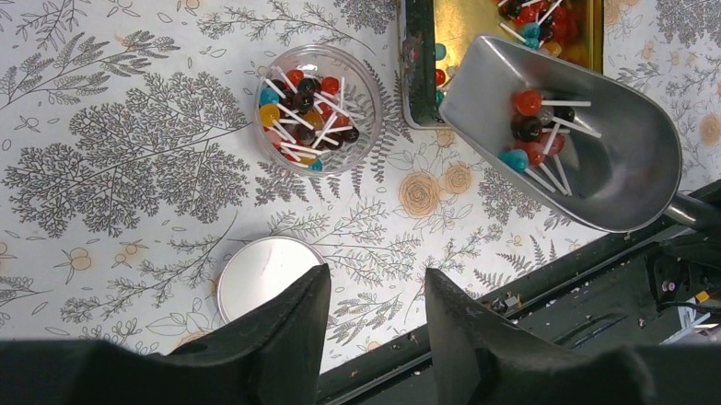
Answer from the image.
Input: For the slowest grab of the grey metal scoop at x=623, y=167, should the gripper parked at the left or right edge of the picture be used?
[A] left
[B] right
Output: A
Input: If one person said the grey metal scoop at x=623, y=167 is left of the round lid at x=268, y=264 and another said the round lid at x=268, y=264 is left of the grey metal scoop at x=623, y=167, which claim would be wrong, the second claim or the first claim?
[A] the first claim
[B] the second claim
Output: A
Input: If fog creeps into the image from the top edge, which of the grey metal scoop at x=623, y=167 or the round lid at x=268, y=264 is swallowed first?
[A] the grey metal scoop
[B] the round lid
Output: A
